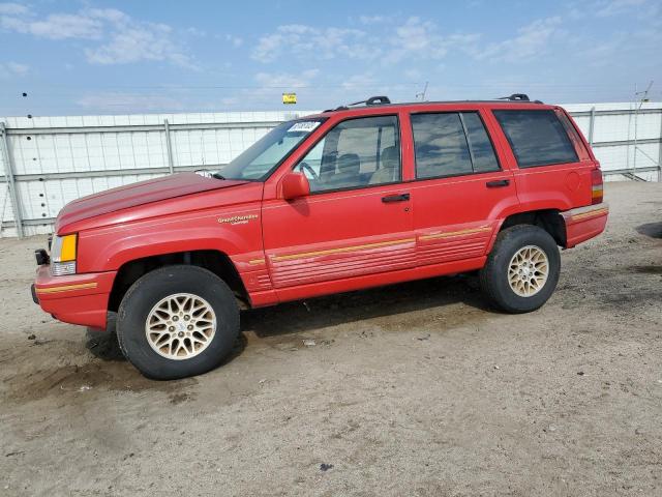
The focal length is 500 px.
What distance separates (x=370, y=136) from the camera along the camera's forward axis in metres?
4.15

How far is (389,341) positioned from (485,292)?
1.13 m

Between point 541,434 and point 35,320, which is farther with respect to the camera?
point 35,320

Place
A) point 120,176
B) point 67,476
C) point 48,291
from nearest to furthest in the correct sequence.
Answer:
point 67,476, point 48,291, point 120,176

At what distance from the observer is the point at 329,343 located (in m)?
4.23

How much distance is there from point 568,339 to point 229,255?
280 cm

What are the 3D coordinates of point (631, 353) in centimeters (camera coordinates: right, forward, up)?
(224, 370, -78)

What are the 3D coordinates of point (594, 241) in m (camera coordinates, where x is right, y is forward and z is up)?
(4.08, 7.69, 0.10)

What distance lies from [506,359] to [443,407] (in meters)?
0.91

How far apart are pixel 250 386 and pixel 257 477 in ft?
3.38

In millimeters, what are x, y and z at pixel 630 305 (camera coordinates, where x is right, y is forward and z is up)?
(2832, 4695, -543)

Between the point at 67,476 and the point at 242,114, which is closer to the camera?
the point at 67,476

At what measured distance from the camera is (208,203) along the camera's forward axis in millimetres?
3590

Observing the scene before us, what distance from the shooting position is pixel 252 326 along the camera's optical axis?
4754 mm

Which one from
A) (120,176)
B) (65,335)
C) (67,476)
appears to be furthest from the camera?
(120,176)

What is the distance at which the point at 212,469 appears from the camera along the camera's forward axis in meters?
2.60

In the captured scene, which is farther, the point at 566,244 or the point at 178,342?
the point at 566,244

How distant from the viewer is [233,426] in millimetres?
3008

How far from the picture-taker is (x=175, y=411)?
127 inches

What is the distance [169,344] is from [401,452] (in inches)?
74.2

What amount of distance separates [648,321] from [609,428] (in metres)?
1.95

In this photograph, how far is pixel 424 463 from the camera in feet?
8.39

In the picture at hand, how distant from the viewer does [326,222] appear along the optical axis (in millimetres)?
3838
